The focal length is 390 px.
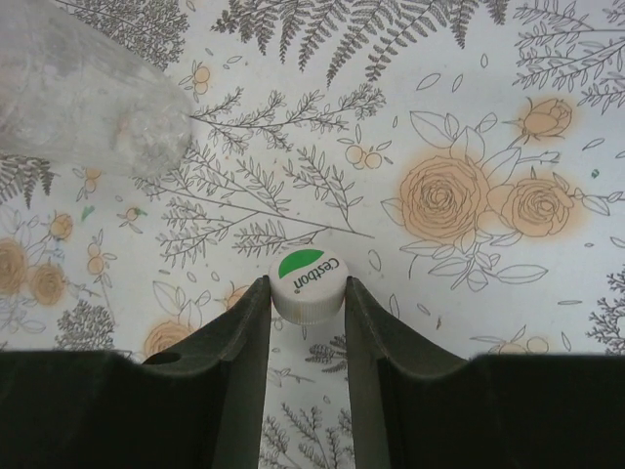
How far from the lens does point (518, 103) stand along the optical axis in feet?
0.569

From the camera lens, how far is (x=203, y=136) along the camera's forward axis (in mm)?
221

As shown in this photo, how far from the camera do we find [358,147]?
0.637 ft

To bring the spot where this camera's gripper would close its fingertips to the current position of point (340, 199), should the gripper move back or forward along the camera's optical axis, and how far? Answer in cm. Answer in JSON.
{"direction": "forward", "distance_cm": 4.7}

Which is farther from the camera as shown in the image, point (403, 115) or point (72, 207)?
point (72, 207)

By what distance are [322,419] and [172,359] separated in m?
0.141

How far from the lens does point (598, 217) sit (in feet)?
0.532

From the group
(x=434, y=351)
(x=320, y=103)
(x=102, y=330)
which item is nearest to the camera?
(x=434, y=351)

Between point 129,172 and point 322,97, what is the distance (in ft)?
0.361

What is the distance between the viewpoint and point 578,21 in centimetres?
16.8

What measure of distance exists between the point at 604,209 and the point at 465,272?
0.206 feet

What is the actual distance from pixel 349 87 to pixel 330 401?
160 mm

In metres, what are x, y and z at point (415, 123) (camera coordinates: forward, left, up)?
(0.186, -0.050, 0.056)

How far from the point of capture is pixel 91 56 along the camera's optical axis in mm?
158

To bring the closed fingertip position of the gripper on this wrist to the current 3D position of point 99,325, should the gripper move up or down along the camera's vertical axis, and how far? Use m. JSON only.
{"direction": "down", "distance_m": 0.035}

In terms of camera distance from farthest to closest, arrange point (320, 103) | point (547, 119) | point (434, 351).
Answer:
point (320, 103)
point (547, 119)
point (434, 351)

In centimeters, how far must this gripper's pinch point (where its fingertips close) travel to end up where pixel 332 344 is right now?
5.7

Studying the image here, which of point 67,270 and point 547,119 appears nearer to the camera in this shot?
point 547,119

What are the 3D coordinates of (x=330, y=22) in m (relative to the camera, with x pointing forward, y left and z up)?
(0.202, -0.009, 0.114)

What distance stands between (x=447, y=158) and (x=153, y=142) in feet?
0.487

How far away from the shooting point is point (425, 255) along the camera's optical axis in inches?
7.18

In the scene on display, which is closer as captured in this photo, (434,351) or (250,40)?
(434,351)

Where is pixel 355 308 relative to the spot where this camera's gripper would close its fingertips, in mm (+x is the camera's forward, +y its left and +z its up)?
(-40, -14, -1)

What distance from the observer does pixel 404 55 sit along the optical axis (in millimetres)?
189

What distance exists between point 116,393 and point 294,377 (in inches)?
6.88

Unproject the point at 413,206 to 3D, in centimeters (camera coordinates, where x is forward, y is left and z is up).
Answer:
(18.5, -4.9, 1.5)

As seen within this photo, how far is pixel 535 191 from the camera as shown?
0.557 ft
